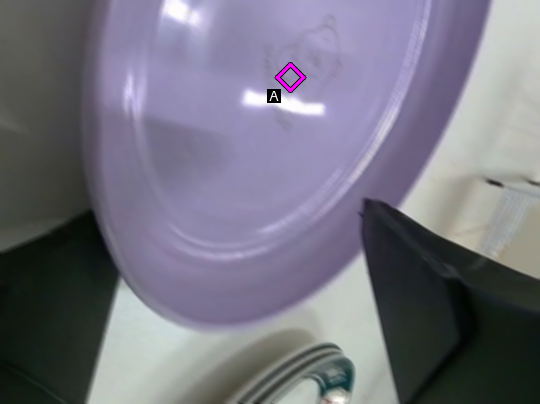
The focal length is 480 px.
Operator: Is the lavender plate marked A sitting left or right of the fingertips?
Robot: Right
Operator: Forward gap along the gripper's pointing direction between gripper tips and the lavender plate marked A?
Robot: 1.9 inches
